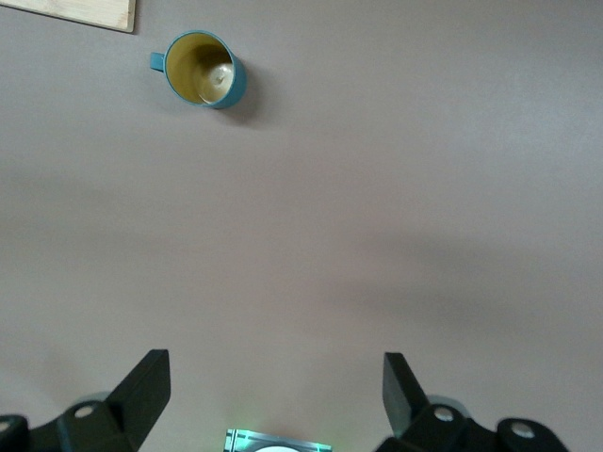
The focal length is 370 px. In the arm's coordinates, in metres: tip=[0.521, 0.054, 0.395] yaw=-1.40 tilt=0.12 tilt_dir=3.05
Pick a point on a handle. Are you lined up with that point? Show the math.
Handle: at (155, 56)
Going straight down, the gripper lands at: (302, 206)
Offset right in the picture ≈ -0.167 m
Offset up in the picture ≈ 0.196 m
Picture right, in the arm's axes = (cos(yaw), sin(yaw)) = (cos(-1.40), sin(-1.40)) = (0.170, -0.985)
Picture up, in the arm's axes = (-sin(yaw), cos(yaw)) = (0.985, 0.170)
Move = offset right × picture right + offset up × picture up = -0.167 × (0.170, -0.985) + 0.196 × (0.985, 0.170) = (0.165, 0.198) m
New position = tip + move = (0.521, 0.054) + (0.165, 0.198) = (0.686, 0.252) m
Distance to move = √(0.165² + 0.198²) = 0.258 m
Lined up (within 0.02 m)? 0.258 ≥ 0.02, so no
